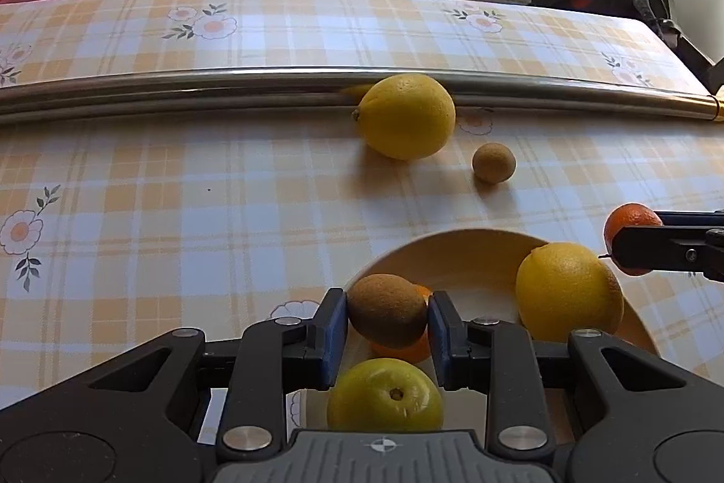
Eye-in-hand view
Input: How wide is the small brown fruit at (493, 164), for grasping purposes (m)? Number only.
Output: 0.030
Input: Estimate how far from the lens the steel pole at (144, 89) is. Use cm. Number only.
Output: 27.1
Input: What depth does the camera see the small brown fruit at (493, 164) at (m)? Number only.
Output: 0.300
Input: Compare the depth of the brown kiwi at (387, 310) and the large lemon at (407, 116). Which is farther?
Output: large lemon
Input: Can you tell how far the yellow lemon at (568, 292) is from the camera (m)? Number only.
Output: 0.212
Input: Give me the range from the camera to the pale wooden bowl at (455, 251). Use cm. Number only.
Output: 24.8
